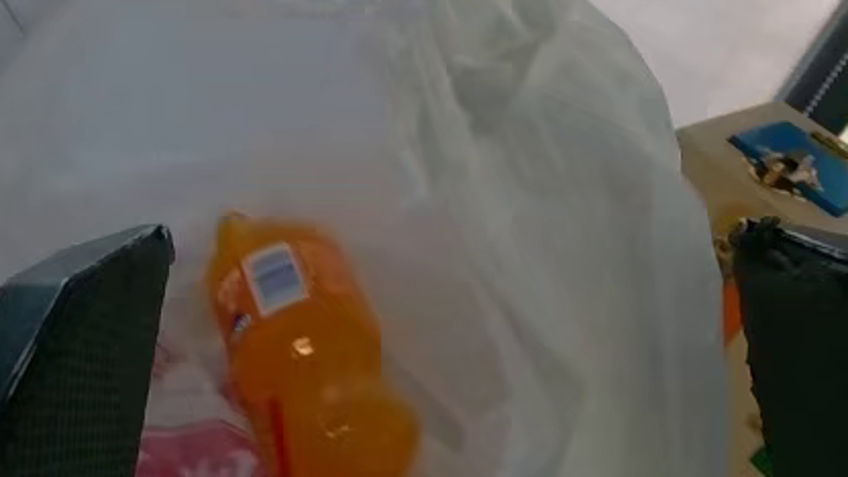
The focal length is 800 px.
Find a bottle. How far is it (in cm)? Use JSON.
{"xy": [308, 388], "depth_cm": 25.9}
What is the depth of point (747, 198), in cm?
36.6
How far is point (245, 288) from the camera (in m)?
0.274
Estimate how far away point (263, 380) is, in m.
0.261
